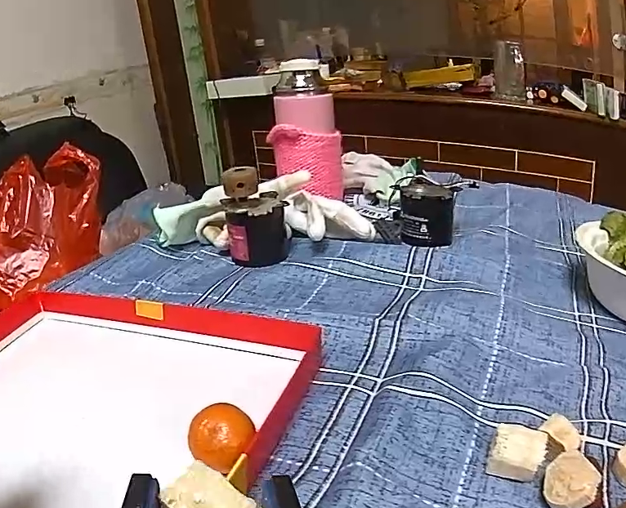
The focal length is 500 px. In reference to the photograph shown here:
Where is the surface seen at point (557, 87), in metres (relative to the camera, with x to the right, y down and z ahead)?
(0.630, -0.442, 1.125)

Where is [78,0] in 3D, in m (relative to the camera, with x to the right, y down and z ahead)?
(-0.781, -0.983, 1.545)

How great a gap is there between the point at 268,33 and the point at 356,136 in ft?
1.859

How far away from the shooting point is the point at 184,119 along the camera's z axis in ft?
5.783

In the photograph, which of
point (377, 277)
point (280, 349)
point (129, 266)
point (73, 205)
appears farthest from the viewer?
point (73, 205)

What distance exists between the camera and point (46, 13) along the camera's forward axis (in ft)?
4.732

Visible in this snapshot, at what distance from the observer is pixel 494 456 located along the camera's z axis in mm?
226

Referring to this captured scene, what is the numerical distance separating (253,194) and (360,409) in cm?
24.8

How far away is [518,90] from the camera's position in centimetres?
116.2

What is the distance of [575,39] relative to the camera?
112.1 cm

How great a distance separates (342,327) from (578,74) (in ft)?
3.832

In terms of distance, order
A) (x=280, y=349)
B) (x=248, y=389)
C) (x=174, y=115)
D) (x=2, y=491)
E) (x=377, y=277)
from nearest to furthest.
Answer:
(x=2, y=491), (x=248, y=389), (x=280, y=349), (x=377, y=277), (x=174, y=115)

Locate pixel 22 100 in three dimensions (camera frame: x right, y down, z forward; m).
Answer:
(-0.904, -0.555, 1.406)

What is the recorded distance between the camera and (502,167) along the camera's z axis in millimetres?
1178

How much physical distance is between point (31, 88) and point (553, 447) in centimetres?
171.8

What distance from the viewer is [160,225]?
49.9 cm

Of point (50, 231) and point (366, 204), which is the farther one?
point (50, 231)

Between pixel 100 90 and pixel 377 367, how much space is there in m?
1.729

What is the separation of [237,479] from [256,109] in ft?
4.523

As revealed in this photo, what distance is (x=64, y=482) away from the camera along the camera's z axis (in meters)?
0.221

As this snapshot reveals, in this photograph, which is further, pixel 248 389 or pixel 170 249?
pixel 170 249

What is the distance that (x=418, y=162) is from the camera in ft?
2.136
